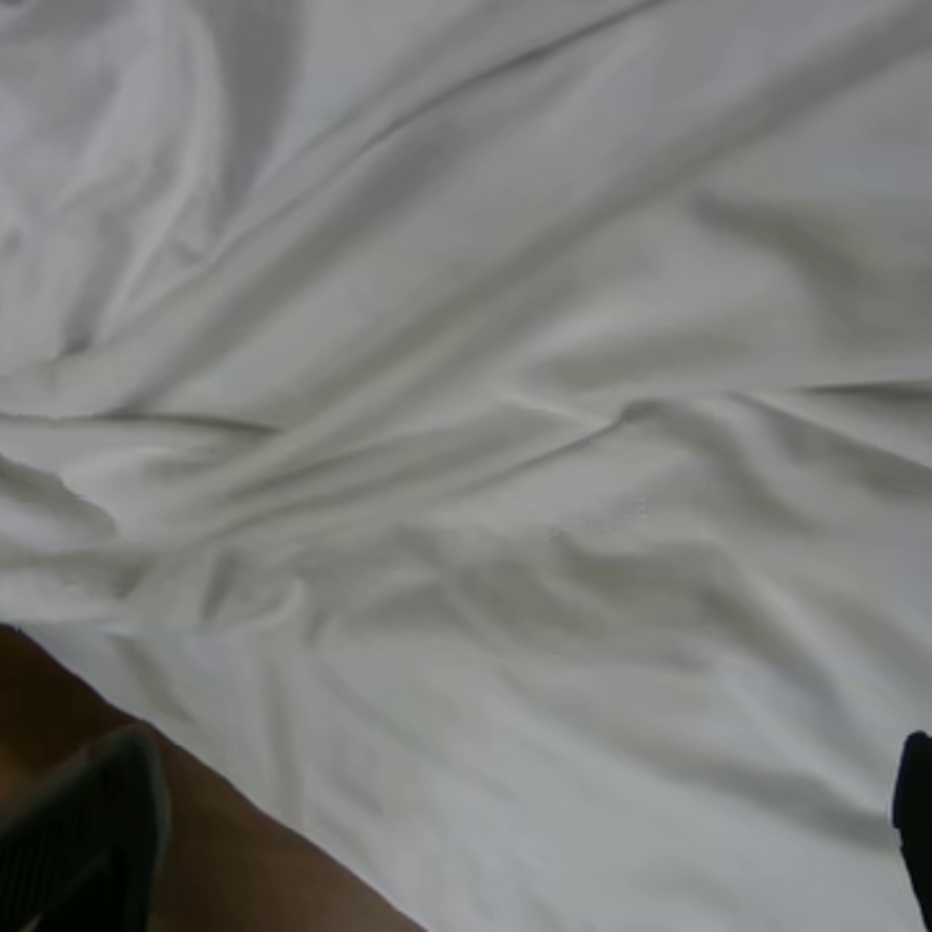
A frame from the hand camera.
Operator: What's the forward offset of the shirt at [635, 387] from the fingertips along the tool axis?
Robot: 5.2 inches.
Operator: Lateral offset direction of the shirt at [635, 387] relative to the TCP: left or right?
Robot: Right.
